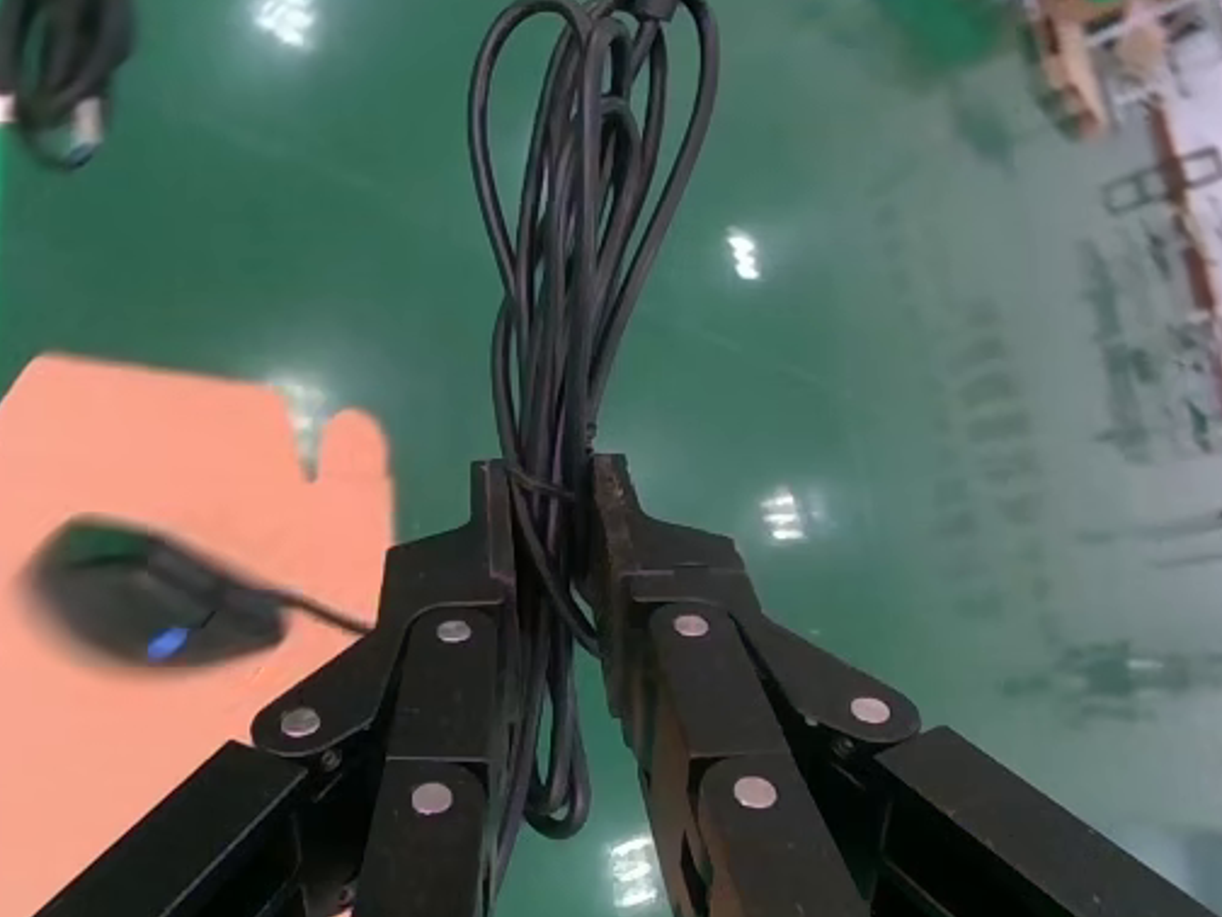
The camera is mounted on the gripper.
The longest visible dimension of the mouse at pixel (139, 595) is 11 centimeters.
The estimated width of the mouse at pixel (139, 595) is 6 centimeters.
